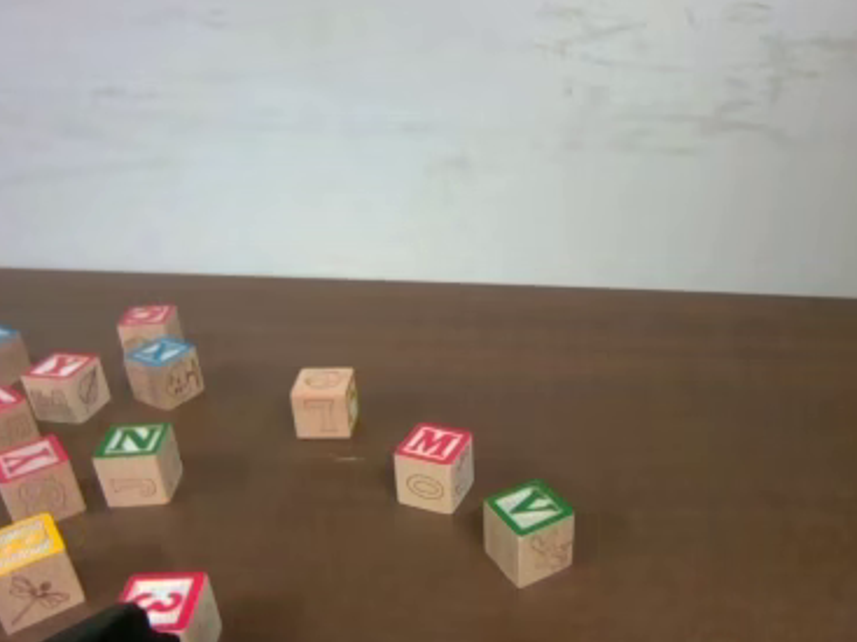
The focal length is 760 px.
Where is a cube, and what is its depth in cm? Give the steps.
Position in the image: (24, 566)
Edges: (8, 527), (43, 616)
Size in pixels = sqrt((43 - 8)^2 + (616 - 527)^2) = 96 px
Real size: about 4.0 cm
Depth = focal length * real size / size in pixels = 760 * 4.0 / 96 = 31.7 cm
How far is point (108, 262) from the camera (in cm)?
64.7
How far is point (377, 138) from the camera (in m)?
0.584
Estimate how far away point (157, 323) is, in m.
0.495
